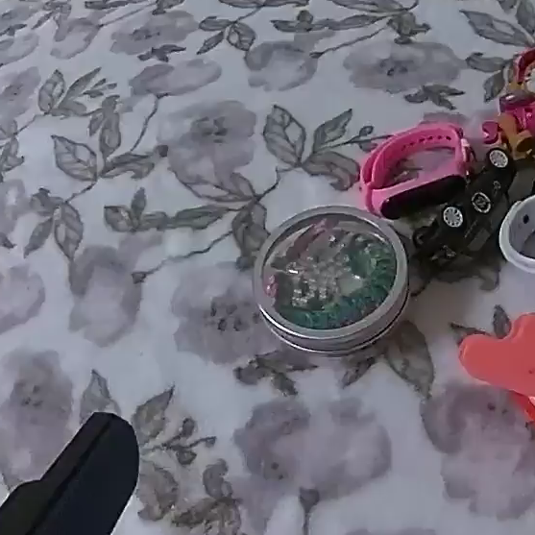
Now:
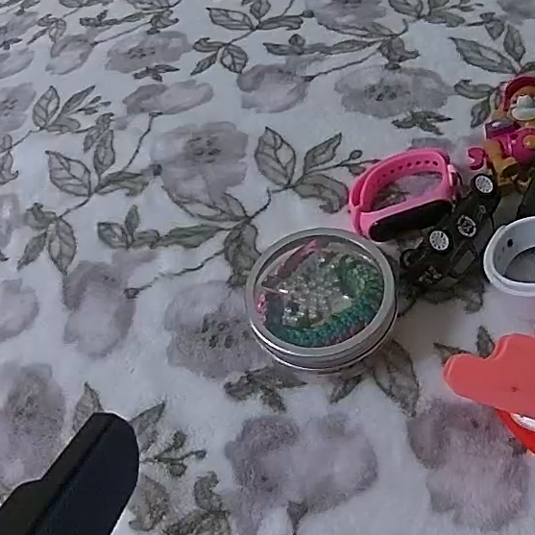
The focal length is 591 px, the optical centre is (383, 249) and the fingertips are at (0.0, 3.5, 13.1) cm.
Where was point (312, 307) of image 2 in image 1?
[322, 288]
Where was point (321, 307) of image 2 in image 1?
[331, 288]
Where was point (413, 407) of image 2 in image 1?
[428, 391]
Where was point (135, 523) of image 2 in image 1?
[145, 513]
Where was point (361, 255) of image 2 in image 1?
[373, 234]
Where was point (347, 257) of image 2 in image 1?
[358, 236]
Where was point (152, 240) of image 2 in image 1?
[159, 223]
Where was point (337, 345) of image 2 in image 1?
[348, 327]
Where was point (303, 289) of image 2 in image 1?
[312, 270]
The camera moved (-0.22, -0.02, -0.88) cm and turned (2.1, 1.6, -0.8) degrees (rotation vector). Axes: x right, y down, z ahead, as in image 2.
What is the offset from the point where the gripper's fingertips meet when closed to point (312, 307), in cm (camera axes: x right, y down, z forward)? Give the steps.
Match in image 1: (322, 288)
Lens distortion: small
With the camera's turn undone = (322, 288) rotated by (-2.1, -1.6, 0.8) degrees = (304, 309)
Shift in x = 304 − 312 = -8 px, too small to triangulate
Estimated depth ≈ 26.7 cm
Right of the camera = (x − centre x) × depth ÷ focal length = (312 − 383) × 26.7 ÷ 591 = -3.2 cm
Down from the camera = (y − centre y) × depth ÷ focal length = (307 − 249) × 26.7 ÷ 591 = 2.6 cm
Offset = (right, down, depth) − fingertips = (-3.2, 2.6, 26.7) − (0.0, 3.5, 13.1) = (-3.2, -0.9, 13.6) cm
Between the fingers? no
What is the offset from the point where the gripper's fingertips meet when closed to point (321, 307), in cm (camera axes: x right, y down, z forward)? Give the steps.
Match in image 1: (331, 288)
Lens distortion: small
With the camera's turn undone = (331, 288) rotated by (-2.1, -1.6, 0.8) degrees = (313, 309)
Shift in x = 313 − 321 = -8 px, too small to triangulate
Estimated depth ≈ 26.5 cm
Right of the camera = (x − centre x) × depth ÷ focal length = (321 − 383) × 26.5 ÷ 591 = -2.8 cm
Down from the camera = (y − centre y) × depth ÷ focal length = (307 − 249) × 26.5 ÷ 591 = 2.6 cm
Offset = (right, down, depth) − fingertips = (-2.8, 2.6, 26.5) − (0.0, 3.5, 13.1) = (-2.8, -0.9, 13.4) cm
Between the fingers? no
